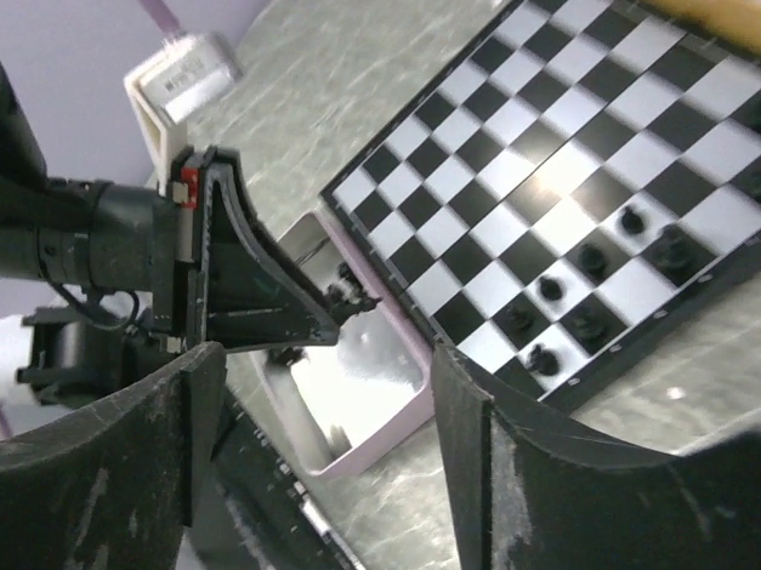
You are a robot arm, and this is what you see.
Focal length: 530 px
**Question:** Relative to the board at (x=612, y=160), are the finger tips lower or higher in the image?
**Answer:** The finger tips are lower in the image.

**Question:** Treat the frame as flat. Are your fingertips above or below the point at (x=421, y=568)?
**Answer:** The fingertips appear above the point at (x=421, y=568) in the frame.

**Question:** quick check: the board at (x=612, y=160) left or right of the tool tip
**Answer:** I'm going with right.

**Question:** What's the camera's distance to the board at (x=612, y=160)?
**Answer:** It's about 35.1 centimetres away.

